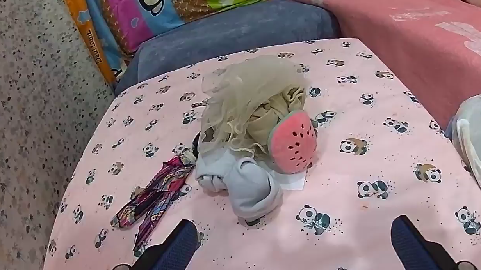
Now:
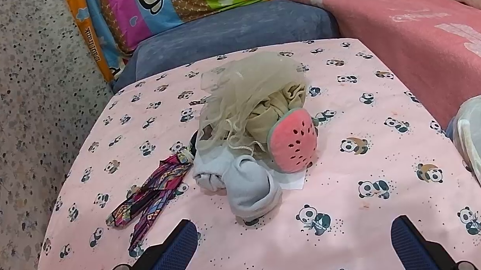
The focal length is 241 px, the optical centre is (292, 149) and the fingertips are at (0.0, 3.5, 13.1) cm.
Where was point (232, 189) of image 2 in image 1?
[234, 190]
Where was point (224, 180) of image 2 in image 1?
[226, 181]
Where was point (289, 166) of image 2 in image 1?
[289, 168]
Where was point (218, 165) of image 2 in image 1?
[220, 167]
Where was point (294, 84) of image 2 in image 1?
[293, 87]
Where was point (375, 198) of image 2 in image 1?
[373, 198]
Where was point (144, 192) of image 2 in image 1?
[148, 194]
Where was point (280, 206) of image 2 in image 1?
[281, 206]
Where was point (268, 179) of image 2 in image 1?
[268, 181]
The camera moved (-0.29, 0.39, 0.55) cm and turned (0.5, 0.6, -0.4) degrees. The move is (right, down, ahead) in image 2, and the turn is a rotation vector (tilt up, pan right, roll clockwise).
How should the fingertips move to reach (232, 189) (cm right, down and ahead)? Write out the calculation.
Same point in image 1: (234, 190)
Lens distortion: small
With the camera's turn undone = (234, 190) rotated by (-0.5, -0.6, 0.4) degrees = (231, 192)
Parallax in y = 192 - 189 = 3 px, too small to triangulate
Estimated depth ≈ 20.9 cm
Right of the camera ≈ -5.4 cm
Down from the camera ≈ 3.6 cm
From the fingertips = (right, down, depth) - fingertips = (-5.4, 3.6, 20.9) - (0.0, 3.5, 13.1) = (-5.4, 0.1, 7.8) cm
Would the fingertips close on that exact spot? no
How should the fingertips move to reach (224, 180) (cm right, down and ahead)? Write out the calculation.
Same point in image 1: (226, 181)
Lens distortion: small
With the camera's turn undone = (226, 181) rotated by (-0.5, -0.6, 0.4) degrees = (223, 183)
Parallax in y = 183 - 180 = 3 px, too small to triangulate
Estimated depth ≈ 21.3 cm
Right of the camera ≈ -6.2 cm
Down from the camera ≈ 2.8 cm
From the fingertips = (right, down, depth) - fingertips = (-6.2, 2.8, 21.3) - (0.0, 3.5, 13.1) = (-6.2, -0.7, 8.2) cm
Would the fingertips close on that exact spot? no
